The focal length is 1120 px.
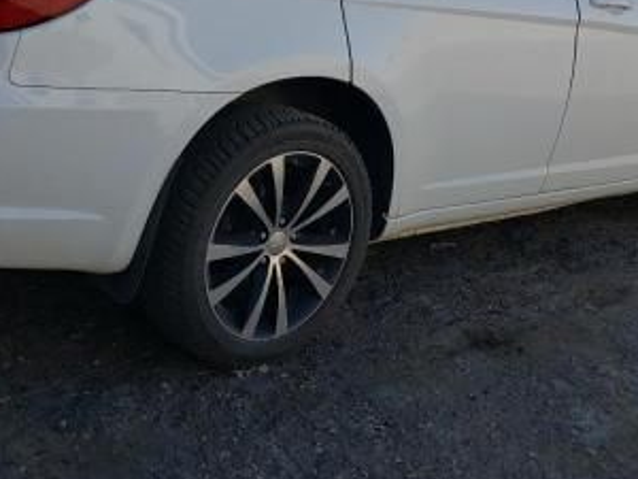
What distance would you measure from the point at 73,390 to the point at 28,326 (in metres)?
0.40

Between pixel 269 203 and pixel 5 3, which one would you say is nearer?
pixel 5 3

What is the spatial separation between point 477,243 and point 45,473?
2.29 meters

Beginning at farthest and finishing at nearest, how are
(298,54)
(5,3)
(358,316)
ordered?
(358,316)
(298,54)
(5,3)

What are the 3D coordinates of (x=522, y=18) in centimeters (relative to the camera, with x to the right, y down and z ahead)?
(67, -72, 362)

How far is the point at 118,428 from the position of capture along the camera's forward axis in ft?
9.62

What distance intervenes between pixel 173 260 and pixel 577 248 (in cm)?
214

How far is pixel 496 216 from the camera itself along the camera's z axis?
12.9ft

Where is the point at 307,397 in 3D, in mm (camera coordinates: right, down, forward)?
(-34, 442, 3209)

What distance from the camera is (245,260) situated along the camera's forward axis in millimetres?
3205

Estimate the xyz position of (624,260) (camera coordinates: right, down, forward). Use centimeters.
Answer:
(122, 8, 450)

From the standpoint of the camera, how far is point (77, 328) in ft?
11.2

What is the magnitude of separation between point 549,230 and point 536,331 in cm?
105

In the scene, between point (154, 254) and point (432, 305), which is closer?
point (154, 254)

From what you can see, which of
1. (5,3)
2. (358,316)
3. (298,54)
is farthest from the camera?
(358,316)

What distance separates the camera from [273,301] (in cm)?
330

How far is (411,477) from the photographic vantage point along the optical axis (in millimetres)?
2865

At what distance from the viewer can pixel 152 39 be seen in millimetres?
2725

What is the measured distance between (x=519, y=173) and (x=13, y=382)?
6.01 feet

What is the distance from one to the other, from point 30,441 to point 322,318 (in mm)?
981

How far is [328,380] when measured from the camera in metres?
3.32

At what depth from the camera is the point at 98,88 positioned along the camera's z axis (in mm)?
2670

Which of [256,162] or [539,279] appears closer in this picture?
[256,162]
